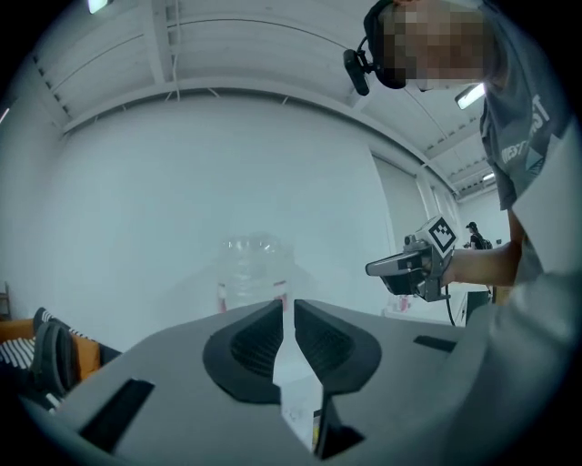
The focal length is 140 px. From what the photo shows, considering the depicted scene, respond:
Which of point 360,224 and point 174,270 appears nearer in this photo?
point 174,270

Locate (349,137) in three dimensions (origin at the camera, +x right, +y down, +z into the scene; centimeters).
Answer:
(58.9, -94.2, 113.2)

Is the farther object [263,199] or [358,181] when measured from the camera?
[358,181]

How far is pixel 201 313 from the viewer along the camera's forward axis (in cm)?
53.7

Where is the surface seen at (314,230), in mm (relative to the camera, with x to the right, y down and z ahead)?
(142, -14, 794)

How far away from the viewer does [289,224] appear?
760 millimetres

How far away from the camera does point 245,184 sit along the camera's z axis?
74.0cm

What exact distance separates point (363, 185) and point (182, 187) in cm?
126.7

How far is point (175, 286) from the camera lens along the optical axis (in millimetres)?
527

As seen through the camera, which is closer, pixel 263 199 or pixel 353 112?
pixel 263 199

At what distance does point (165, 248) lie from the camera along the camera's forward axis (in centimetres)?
54.6

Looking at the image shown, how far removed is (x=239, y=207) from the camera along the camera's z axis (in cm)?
70.2

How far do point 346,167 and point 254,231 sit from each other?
0.891 meters

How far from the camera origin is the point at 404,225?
51.21 inches

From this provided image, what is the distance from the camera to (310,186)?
85.6cm

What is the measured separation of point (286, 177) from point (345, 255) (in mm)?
606

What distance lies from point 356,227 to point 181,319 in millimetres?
1157

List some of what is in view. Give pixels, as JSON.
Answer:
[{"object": "bottle", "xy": [250, 269]}]
